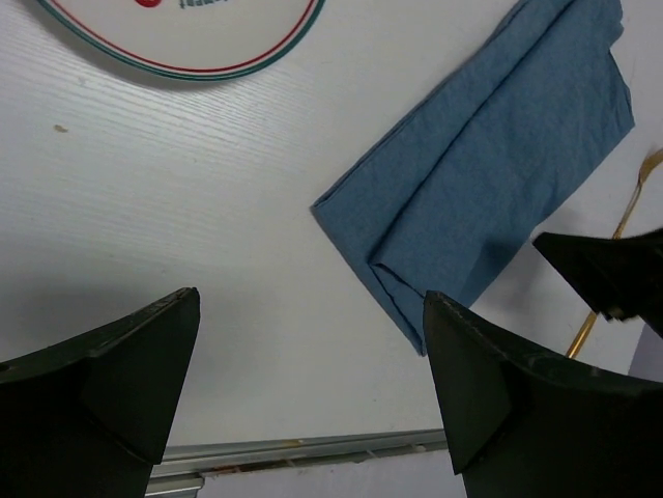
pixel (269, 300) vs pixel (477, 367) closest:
Pixel (477, 367)
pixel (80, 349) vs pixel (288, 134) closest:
Pixel (80, 349)
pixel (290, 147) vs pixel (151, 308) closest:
Pixel (151, 308)
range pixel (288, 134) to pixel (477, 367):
24.2 centimetres
